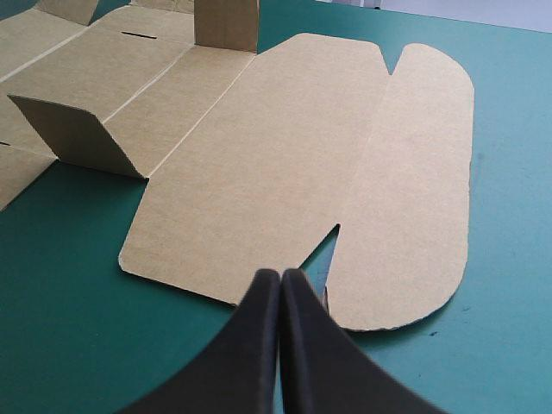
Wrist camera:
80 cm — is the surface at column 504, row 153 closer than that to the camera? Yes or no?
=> Yes
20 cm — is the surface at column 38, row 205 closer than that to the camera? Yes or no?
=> No
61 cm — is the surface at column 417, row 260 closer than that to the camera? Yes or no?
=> Yes
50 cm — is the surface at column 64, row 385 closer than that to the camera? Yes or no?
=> Yes
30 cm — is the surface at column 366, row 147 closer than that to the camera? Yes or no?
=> No
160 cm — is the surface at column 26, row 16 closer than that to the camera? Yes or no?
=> Yes
